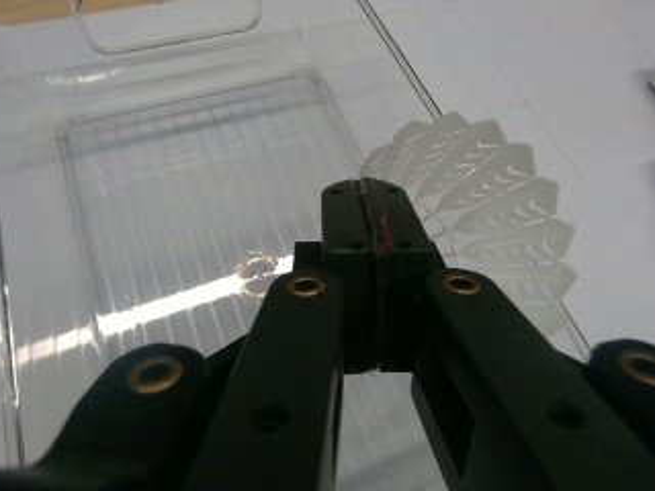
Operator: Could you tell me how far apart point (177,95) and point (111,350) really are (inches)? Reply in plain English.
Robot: My estimate is 5.9 inches.
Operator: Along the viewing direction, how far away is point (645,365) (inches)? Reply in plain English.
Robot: 2.4 inches or so.
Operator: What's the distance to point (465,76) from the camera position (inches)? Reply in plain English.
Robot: Looks like 11.5 inches.
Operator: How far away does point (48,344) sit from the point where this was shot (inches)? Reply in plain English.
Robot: Roughly 7.7 inches.
